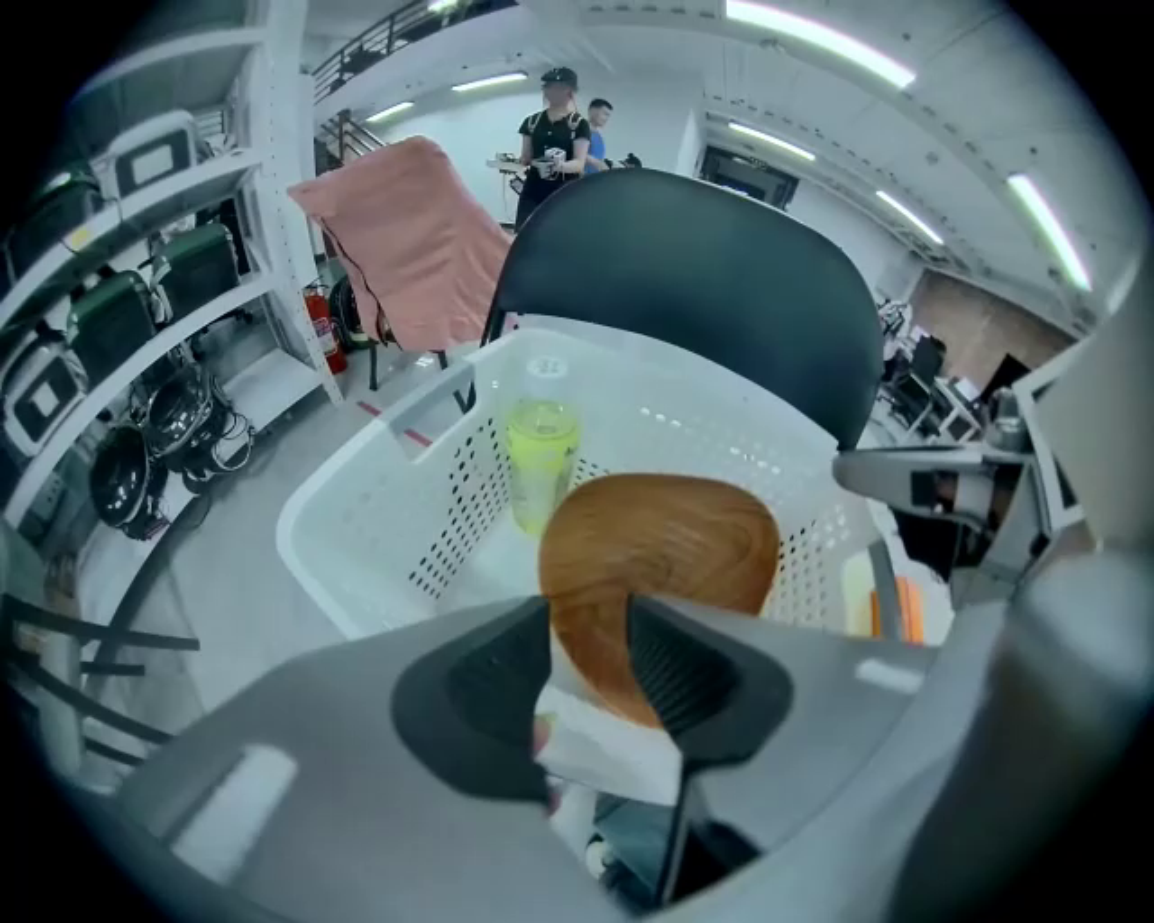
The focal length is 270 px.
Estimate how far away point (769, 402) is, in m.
0.26
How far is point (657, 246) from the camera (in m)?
0.22
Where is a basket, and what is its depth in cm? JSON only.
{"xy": [390, 536], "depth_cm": 15.9}
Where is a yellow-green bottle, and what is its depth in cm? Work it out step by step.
Position in the image: (543, 428)
Opposite edges: (509, 446), (577, 446)
Span in pixels = 577 - 509 = 68 px
Physical span ≈ 5.4 cm
Depth = focal length · physical span / span in pixels = 270 · 5.4 / 68 = 21.4 cm
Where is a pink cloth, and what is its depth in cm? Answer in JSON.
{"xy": [439, 276], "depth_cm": 60.1}
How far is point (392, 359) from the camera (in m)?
1.18
